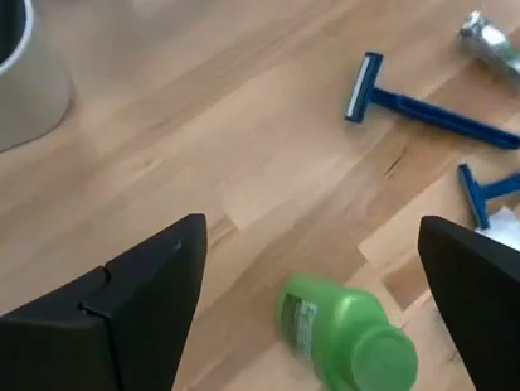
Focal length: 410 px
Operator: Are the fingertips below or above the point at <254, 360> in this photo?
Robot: above
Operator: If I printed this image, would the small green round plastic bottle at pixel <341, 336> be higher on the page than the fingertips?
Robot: no
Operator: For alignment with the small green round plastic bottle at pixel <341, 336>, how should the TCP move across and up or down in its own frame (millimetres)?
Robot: right 11 millimetres, down 39 millimetres
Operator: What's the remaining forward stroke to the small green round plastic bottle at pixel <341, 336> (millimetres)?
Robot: 6 millimetres
